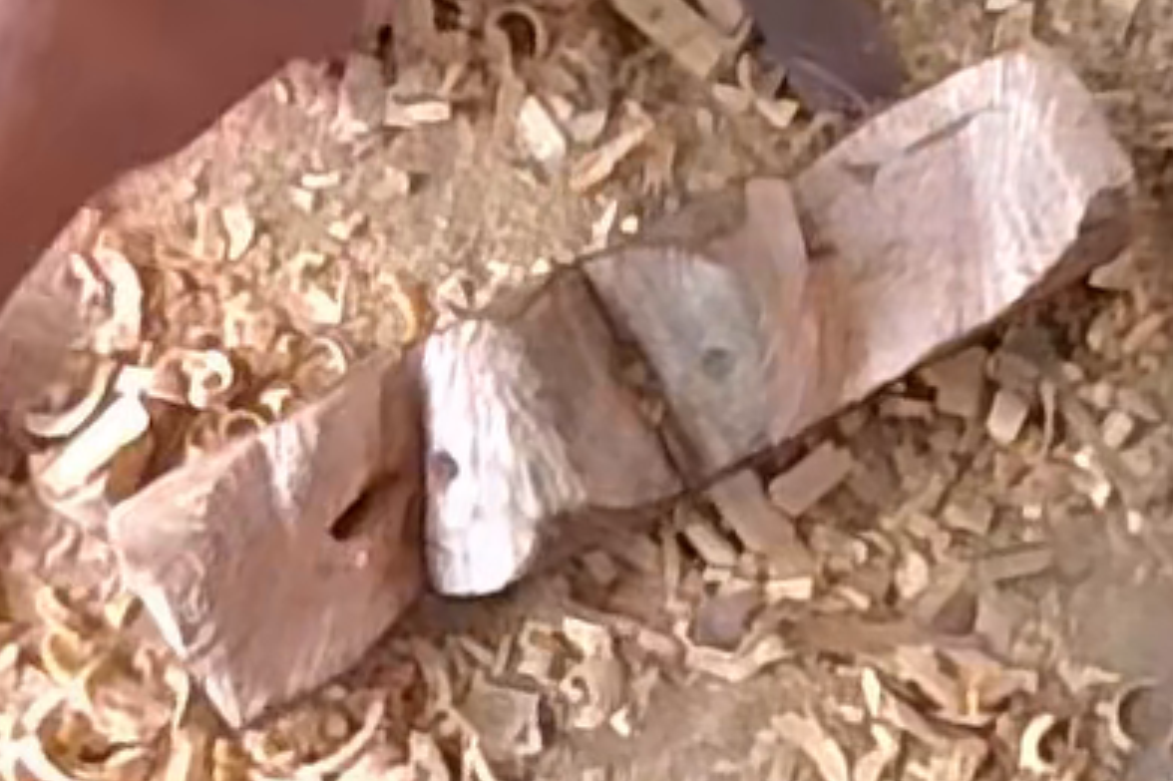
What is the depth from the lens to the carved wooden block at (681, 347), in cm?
50.8
